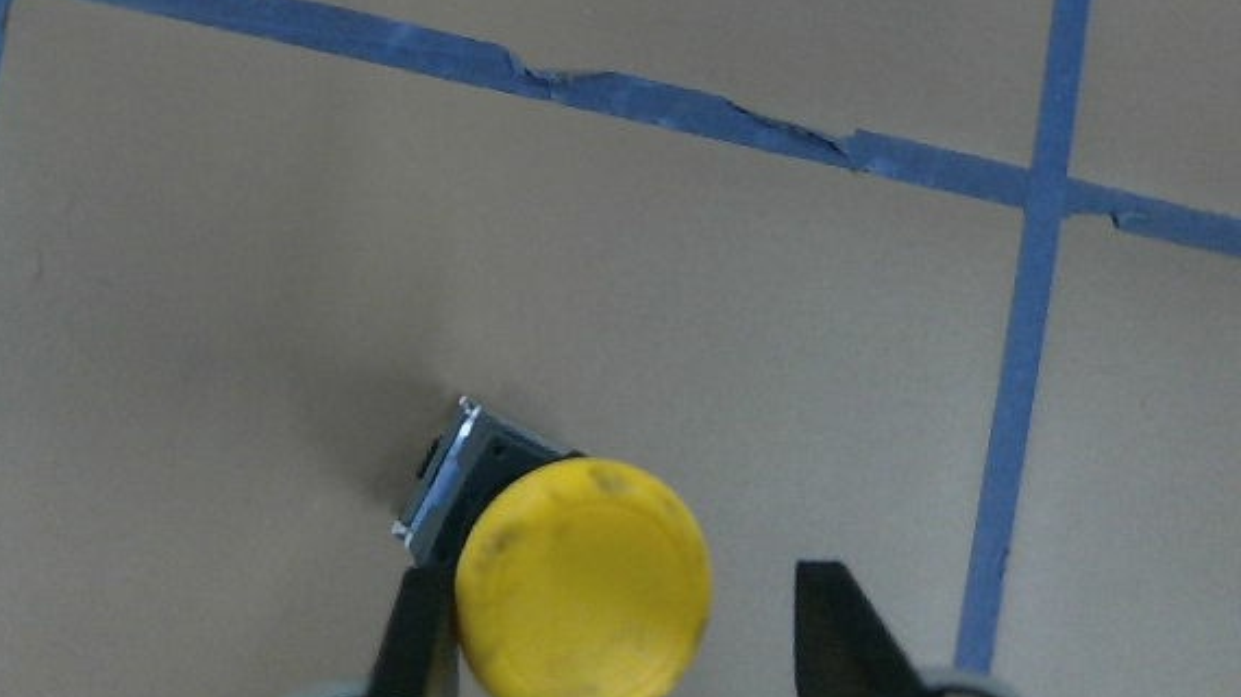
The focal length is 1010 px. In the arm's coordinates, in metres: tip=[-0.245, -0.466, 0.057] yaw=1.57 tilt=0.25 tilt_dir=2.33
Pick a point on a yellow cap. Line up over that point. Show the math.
Yellow cap: at (584, 580)
Going straight down, the gripper lands at: (625, 627)
Error right in the picture ≈ -0.011 m
Error up in the picture ≈ 0.013 m
Picture right, in the arm's axes = (cos(yaw), sin(yaw)) = (cos(1.57), sin(1.57)) = (0.001, 1.000)
Picture up, in the arm's axes = (-sin(yaw), cos(yaw)) = (-1.000, 0.001)
Move = error right · picture right + error up · picture up = -0.011 · (0.001, 1.000) + 0.013 · (-1.000, 0.001) = (-0.013, -0.011) m
New position = tip + move = (-0.245, -0.466) + (-0.013, -0.011) = (-0.258, -0.477) m
Distance to move = √((-0.013)² + (-0.011)²) = 0.017 m
Lined up to begin with (within 0.02 m)? 0.017 < 0.02, so yes
